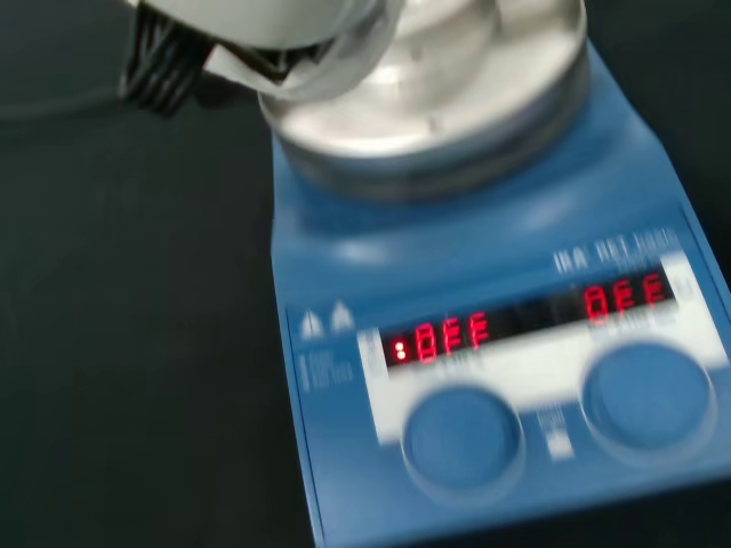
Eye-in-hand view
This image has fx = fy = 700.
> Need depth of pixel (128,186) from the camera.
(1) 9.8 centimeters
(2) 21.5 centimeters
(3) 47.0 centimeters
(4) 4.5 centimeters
3
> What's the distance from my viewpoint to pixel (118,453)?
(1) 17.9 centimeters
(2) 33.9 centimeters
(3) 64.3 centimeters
2
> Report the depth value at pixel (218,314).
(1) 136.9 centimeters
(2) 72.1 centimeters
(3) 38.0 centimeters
3
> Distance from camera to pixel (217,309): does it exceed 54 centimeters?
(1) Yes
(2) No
2
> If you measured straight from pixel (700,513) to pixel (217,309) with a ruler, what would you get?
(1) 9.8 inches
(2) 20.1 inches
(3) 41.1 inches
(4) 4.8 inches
1
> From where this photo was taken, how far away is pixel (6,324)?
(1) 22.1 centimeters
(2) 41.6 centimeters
2
